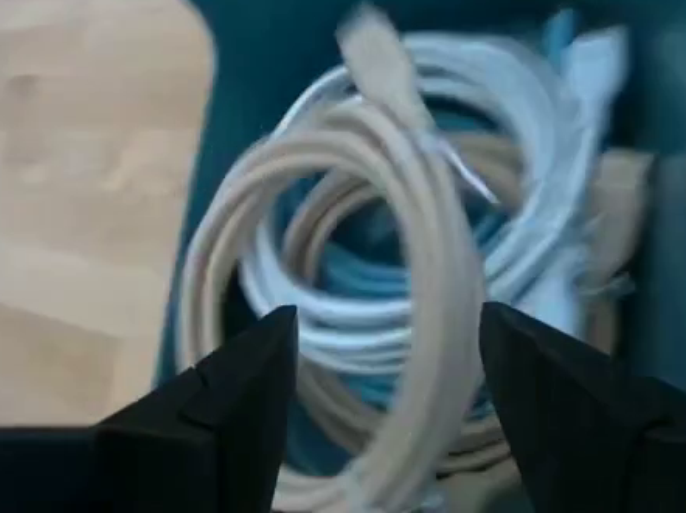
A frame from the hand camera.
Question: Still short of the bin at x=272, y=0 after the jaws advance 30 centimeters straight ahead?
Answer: no

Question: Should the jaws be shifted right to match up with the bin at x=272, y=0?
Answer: no

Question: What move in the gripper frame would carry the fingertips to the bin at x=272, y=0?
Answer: left by 4.2 centimeters; up by 7.7 centimeters; forward by 15.6 centimeters

